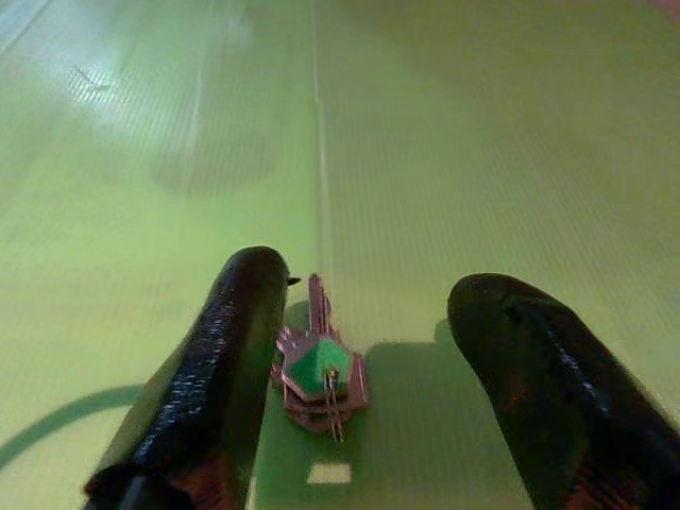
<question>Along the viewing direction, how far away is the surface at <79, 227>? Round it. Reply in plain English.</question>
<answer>It's about 17 cm away.</answer>
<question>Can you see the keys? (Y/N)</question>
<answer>Y</answer>
